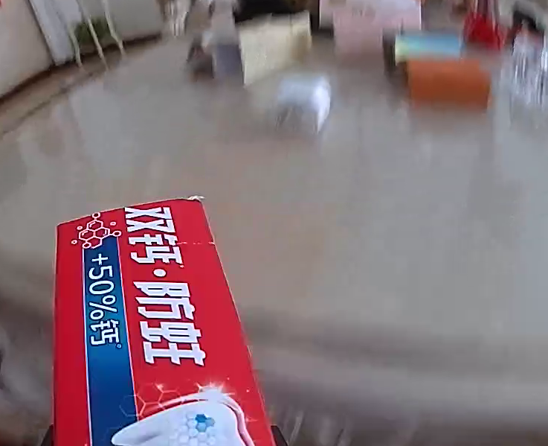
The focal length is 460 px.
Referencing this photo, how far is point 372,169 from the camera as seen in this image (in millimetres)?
289

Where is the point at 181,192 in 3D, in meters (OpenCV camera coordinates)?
(-0.061, -0.021, 0.300)

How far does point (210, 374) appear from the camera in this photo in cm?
10.4

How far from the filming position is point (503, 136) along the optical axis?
0.315 m

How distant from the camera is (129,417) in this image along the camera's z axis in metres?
0.091

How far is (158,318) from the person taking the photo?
11.6 cm

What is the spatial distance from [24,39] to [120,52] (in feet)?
2.634

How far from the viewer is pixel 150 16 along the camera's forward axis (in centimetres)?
335.9

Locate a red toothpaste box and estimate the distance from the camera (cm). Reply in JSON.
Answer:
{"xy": [151, 339], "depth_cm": 11.0}

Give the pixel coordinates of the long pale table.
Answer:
(417, 249)

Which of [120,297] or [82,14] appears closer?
[120,297]

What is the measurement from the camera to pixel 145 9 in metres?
3.310

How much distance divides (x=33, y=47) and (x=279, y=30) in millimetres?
3522

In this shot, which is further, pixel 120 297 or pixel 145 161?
pixel 145 161

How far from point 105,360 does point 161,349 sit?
0.015 m

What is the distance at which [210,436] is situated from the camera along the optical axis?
0.090 meters

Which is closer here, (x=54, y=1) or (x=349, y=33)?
(x=349, y=33)

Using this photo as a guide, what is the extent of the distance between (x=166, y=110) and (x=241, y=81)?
8.6 centimetres

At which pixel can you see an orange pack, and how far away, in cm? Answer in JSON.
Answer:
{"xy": [447, 79], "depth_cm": 33.9}

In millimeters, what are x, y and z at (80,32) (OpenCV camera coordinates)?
(-1481, -1666, 3337)
